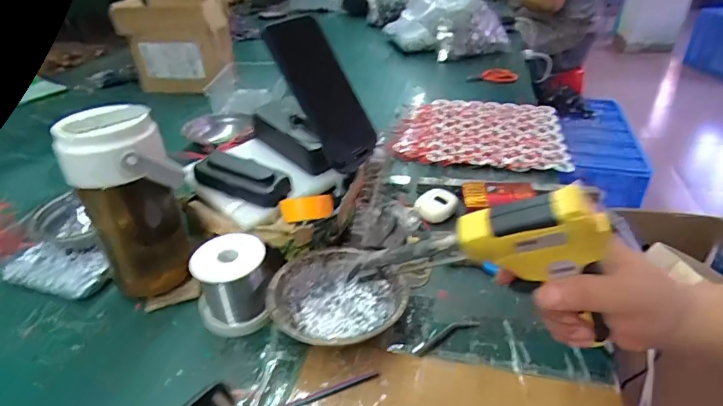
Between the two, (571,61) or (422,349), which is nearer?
(422,349)

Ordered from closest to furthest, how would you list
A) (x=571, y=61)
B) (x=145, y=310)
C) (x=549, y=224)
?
(x=549, y=224)
(x=145, y=310)
(x=571, y=61)

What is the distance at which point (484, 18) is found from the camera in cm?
122.9

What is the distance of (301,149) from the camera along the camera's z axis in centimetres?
52.4

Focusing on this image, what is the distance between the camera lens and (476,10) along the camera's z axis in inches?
47.71

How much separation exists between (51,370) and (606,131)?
188.6 cm

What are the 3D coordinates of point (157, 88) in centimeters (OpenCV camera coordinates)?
(-46.8, -26.4, 102.0)

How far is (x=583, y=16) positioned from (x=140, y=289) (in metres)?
2.24

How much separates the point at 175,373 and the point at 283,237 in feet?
0.51

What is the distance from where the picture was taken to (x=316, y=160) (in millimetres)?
518

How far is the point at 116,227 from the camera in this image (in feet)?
1.40

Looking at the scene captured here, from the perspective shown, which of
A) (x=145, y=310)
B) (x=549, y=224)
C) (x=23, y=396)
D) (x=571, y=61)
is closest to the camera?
(x=549, y=224)

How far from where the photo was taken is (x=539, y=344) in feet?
1.32

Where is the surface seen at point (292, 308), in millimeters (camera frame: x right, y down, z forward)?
(-67, 102, 429)

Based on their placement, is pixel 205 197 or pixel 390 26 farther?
pixel 390 26

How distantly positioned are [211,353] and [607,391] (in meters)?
0.34

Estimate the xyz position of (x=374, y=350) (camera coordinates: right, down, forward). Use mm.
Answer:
(12, 133, 402)

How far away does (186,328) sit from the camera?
0.43m

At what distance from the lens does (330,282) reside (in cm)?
46.7

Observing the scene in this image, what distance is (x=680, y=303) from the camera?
1.037 ft

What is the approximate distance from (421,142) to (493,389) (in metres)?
0.45

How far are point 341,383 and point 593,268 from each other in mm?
215

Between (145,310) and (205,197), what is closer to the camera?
(145,310)
